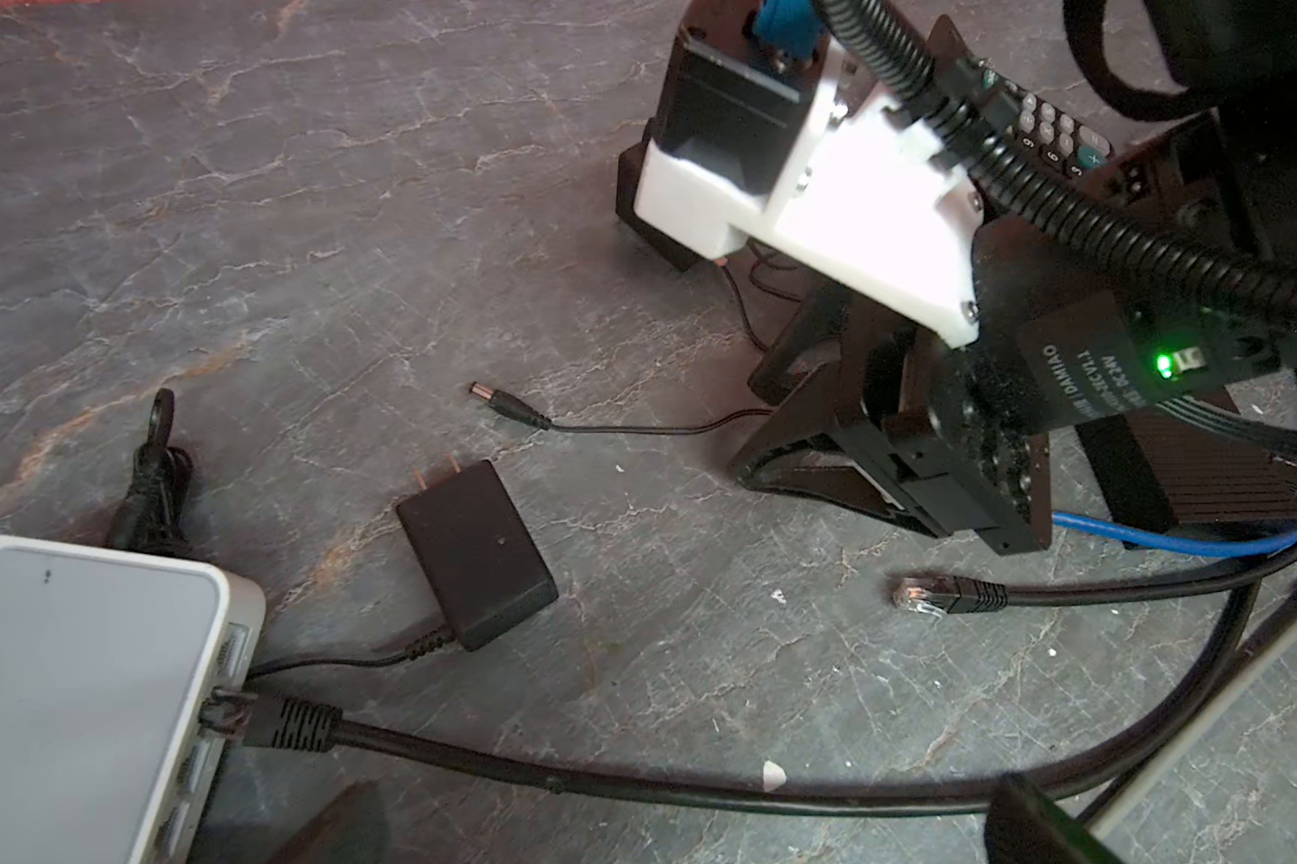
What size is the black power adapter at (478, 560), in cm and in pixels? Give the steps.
Physical span ≈ 5.3 cm
Edge pixels: (439, 481), (512, 626)
Span in the image = √((512 − 439)² + (626 − 481)²) = 162 px
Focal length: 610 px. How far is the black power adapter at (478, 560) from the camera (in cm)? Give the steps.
Distance from the camera = focal length × physical span ÷ span in the image = 610 × 5.3 ÷ 162 = 20.0 cm
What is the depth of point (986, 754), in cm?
22.3
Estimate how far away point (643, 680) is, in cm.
21.7
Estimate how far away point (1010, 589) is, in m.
0.25
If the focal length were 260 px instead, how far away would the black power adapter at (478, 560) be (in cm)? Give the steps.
Distance from the camera = focal length × physical span ÷ span in the image = 260 × 5.3 ÷ 162 = 8.5 cm
